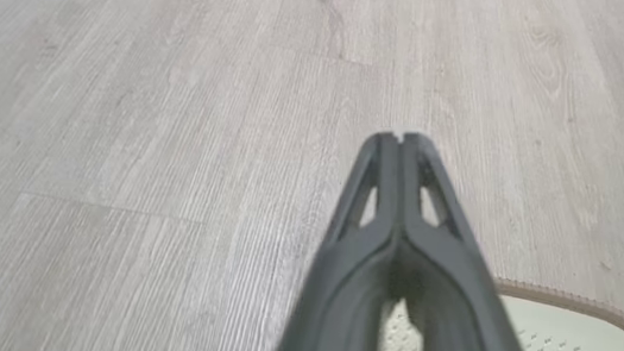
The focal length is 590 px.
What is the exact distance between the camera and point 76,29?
805 mm

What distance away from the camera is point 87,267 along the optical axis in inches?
23.48

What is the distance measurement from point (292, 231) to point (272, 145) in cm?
12.0

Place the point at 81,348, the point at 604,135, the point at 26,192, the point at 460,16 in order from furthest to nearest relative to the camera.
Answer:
the point at 460,16 > the point at 604,135 > the point at 26,192 > the point at 81,348

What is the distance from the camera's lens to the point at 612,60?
92.1cm

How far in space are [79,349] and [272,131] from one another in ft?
0.99

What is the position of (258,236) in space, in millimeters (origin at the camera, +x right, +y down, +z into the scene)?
(-53, 60, 635)

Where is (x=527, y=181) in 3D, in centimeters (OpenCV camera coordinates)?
(27.4, 1.0, 72.2)

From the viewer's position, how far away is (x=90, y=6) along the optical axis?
2.748 ft

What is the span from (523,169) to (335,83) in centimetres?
27.8

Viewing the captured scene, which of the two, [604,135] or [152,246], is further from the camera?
[604,135]

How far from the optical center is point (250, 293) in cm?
59.3

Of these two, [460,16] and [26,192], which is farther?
[460,16]

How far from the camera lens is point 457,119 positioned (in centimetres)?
77.8

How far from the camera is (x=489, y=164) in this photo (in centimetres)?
73.2

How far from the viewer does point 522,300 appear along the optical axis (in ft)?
1.47

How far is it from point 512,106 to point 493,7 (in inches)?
10.27

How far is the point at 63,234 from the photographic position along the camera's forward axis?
615 millimetres

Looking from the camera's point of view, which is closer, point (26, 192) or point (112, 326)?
point (112, 326)

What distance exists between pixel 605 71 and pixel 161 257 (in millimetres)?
733

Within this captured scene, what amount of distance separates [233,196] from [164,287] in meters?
0.12

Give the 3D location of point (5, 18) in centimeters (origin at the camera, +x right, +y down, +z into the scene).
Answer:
(-39.8, -20.7, 80.1)

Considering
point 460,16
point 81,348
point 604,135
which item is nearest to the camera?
point 81,348
